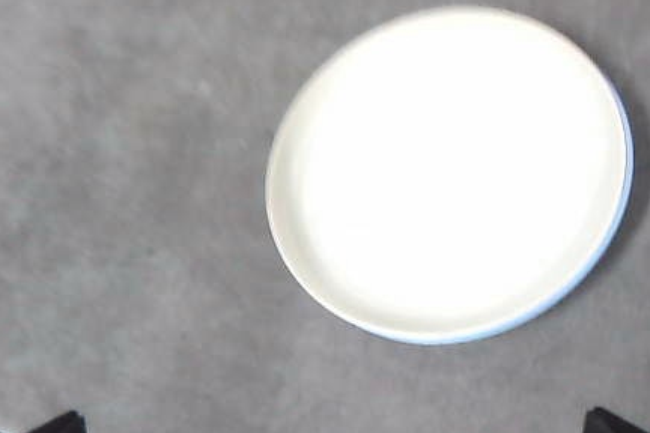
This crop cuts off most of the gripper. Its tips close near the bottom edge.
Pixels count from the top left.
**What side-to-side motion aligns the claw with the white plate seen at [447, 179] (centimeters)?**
Maybe 6.8 cm to the right.

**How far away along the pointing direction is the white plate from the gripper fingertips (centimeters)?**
29.4 cm in the pointing direction.

